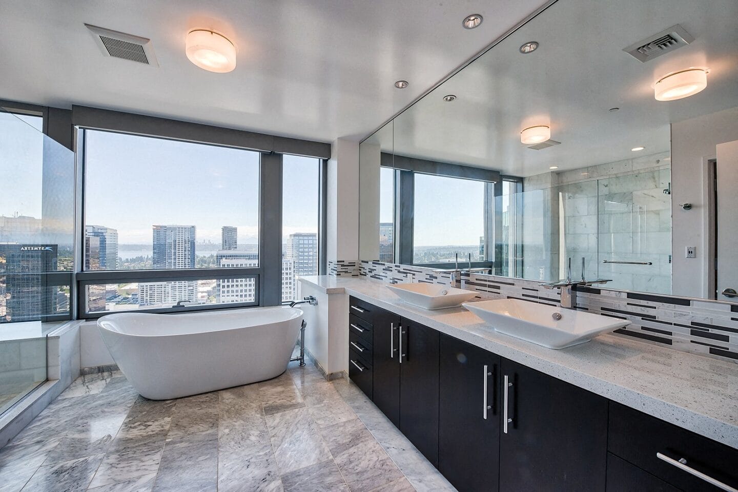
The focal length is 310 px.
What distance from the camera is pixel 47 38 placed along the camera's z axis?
76.8 inches

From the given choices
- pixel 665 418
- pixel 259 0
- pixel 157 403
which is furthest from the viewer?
pixel 157 403

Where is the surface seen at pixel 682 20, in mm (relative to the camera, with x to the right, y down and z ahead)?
(1255, -902, 1241)

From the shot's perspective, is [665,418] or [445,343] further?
[445,343]

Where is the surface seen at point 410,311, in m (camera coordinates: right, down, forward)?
(0.26, 0.42, 1.97)

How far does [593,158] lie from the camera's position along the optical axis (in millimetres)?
1522

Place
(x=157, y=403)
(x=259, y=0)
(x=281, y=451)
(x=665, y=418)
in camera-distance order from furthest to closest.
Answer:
(x=157, y=403) → (x=281, y=451) → (x=259, y=0) → (x=665, y=418)

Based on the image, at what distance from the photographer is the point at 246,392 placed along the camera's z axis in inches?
107

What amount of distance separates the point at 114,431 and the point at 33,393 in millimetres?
865

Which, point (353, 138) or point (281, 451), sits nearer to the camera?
point (281, 451)

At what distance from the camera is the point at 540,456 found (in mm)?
1171

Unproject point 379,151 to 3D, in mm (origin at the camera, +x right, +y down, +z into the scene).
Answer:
(120, -1072, 3533)

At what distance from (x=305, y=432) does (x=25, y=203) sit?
9.17ft

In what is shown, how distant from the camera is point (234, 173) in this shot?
3.67 m

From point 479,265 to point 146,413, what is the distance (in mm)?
2747

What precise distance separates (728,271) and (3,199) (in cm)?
408

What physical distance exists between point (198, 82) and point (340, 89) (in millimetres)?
1129

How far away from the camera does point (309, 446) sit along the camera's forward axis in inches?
79.4

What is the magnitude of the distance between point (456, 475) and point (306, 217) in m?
3.14

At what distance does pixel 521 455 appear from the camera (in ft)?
4.07

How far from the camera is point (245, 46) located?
2012mm

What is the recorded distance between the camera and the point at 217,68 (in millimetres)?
1982
